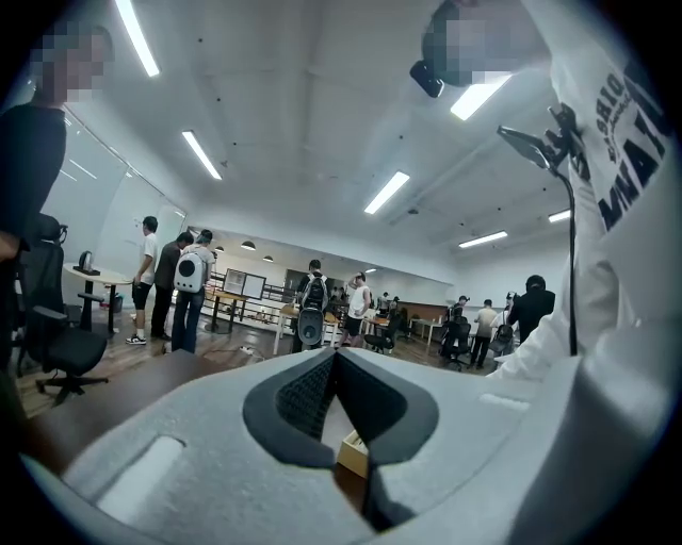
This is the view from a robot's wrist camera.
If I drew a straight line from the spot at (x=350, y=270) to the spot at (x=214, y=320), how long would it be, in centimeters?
~530.5 cm
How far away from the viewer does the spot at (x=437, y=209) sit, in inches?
Maybe 130.9 in.
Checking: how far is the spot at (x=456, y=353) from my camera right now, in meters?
I'd estimate 2.842 m.
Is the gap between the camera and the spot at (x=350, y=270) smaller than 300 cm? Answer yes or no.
No.
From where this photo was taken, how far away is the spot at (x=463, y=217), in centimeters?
The spot at (x=463, y=217) sits about 326.6 cm away.
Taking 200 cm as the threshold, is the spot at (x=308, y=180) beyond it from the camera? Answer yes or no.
Yes.
